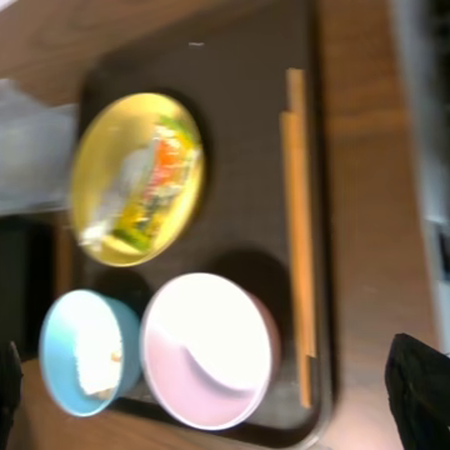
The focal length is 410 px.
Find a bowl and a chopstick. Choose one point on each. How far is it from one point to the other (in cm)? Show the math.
Bowl: pixel (211, 336), depth ≈ 35.9 cm
Chopstick: pixel (291, 118), depth ≈ 34.5 cm
Offset in the image plane ≈ 20.2 cm
Depth offset = 35.9 - 34.5 = 1.4 cm
Total distance = sqrt(offset in the image plane^2 + depth offset^2) = sqrt(20.2^2 + 1.4^2) = 20.2 cm
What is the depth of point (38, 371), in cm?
50.2
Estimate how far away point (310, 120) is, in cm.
33.4
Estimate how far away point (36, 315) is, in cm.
48.7
